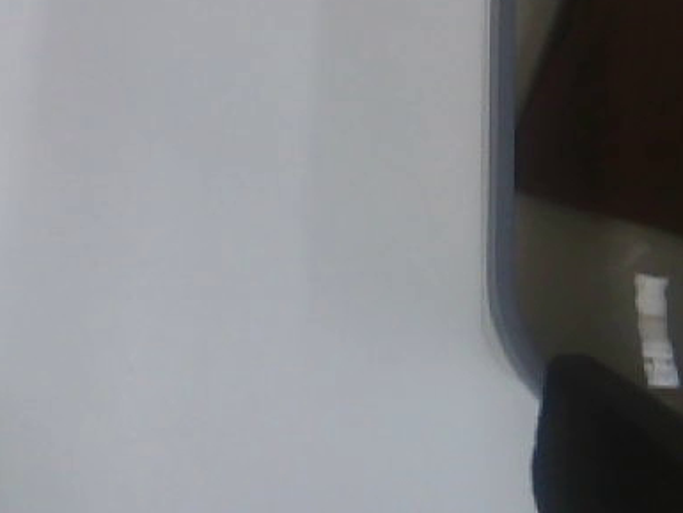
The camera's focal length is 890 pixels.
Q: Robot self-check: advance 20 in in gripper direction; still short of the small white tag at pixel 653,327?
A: No.
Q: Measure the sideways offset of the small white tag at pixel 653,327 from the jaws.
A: Right: 19.7 cm.
